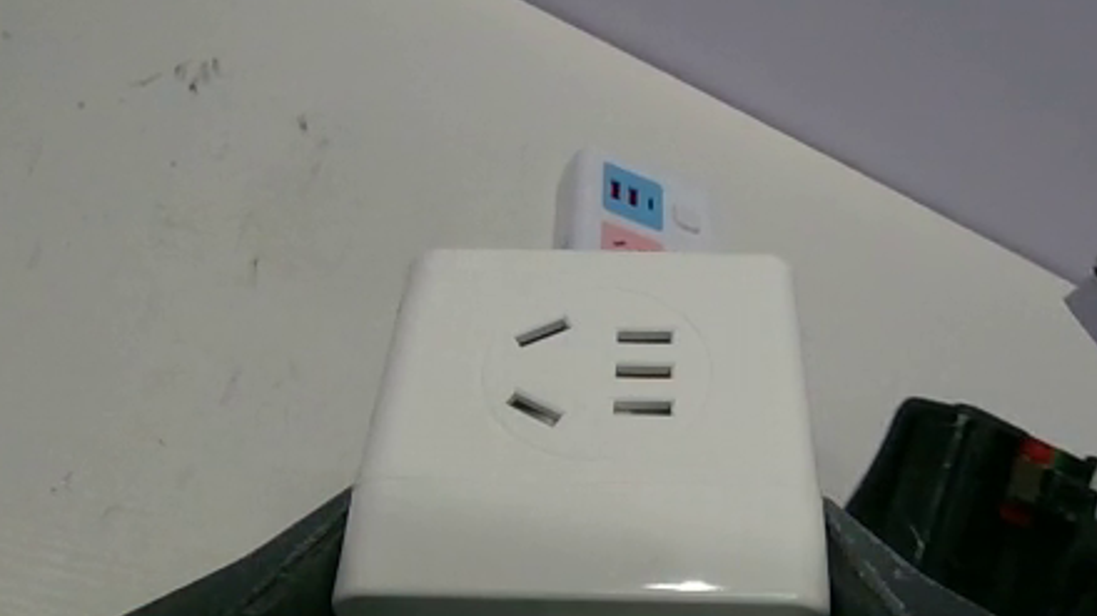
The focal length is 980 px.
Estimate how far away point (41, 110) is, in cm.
38.2
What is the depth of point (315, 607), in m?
0.109
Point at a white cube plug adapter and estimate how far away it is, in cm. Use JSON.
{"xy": [582, 582], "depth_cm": 11.1}
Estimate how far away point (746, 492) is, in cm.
11.8
